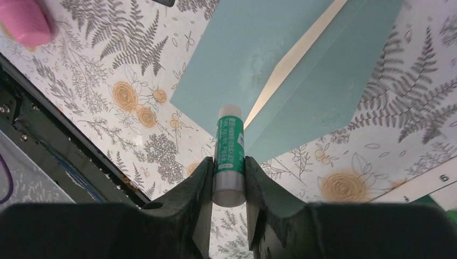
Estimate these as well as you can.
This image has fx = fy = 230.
Q1. For my lab report, what is the width of the glue stick at pixel (229,185) (centimetres)? A rough figure will do.
A1. 2

Q2. Who's farther from the camera here, the thin cream strip at pixel (288,63) or the glue stick at pixel (229,185)?
A2. thin cream strip

